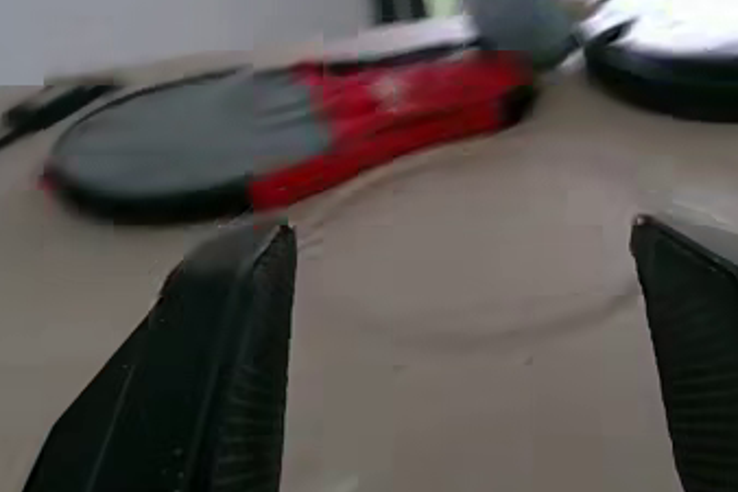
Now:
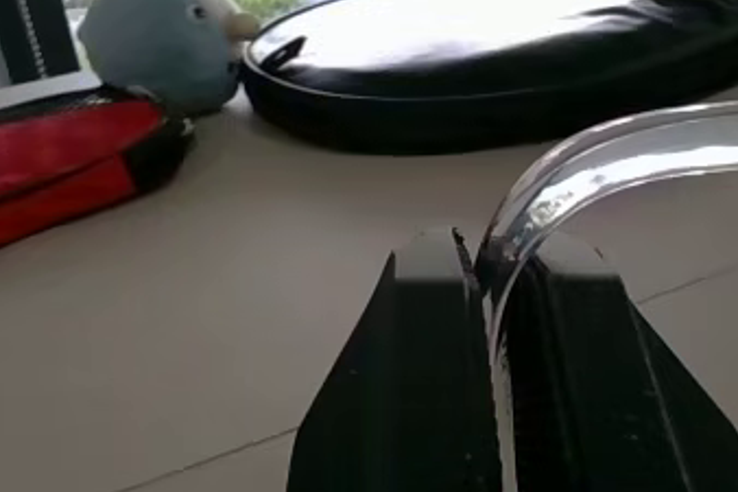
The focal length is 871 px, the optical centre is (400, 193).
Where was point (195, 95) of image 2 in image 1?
[544, 56]
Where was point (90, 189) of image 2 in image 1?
[471, 120]
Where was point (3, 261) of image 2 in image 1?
[417, 165]
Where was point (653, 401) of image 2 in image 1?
on the gripper
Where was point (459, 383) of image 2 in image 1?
on the gripper
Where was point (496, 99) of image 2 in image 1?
out of view
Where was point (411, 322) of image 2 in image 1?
on the gripper
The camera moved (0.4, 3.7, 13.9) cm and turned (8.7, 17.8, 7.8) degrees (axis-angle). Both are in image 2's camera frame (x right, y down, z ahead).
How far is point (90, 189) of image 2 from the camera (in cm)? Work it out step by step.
Same point in image 1: (471, 120)
Lens distortion: small
With the camera's turn undone = (471, 120) rotated by (-8.7, -17.8, -7.8) degrees = (195, 263)
Shift in x = 195 - 90 = 105 px
Pixels from centre = 195 - 400 = -205 px
Depth = (focal length * move right - pixels from centre * move ahead) / shift = (871 * 0.4 - (-205) * 13.9) / 105 = (348.4 - (-2849.5)) / 105 = 3197.9 / 105 = 30.5 cm
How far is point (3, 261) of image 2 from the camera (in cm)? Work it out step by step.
Same point in image 1: (417, 165)
Lens distortion: small
With the camera's turn undone = (417, 165) rotated by (-8.7, -17.8, -7.8) degrees = (144, 317)
Shift in x = 144 - 3 = 141 px
Pixels from centre = 144 - 400 = -256 px
Depth = (focal length * move right - pixels from centre * move ahead) / shift = (871 * 0.4 - (-256) * 13.9) / 141 = (348.4 - (-3558.4)) / 141 = 3906.8 / 141 = 27.7 cm
